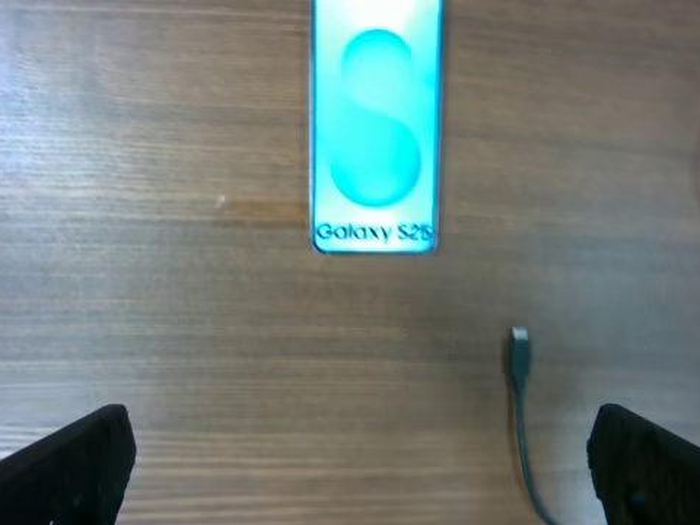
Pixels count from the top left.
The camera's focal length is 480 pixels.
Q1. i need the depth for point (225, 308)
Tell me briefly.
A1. Point (225, 308) sits about 27.1 centimeters away.

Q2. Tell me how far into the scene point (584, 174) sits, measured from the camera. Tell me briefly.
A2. It's roughly 27.9 centimeters from the lens.

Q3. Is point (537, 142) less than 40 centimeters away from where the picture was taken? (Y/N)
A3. Y

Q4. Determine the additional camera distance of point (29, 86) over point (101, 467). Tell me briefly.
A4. I'd say 16.2 centimeters.

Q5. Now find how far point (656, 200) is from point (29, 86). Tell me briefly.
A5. About 36.2 centimeters.

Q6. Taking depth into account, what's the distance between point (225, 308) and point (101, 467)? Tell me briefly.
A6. 18.8 centimeters

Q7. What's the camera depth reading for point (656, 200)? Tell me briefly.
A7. It's roughly 28.6 centimeters from the lens.

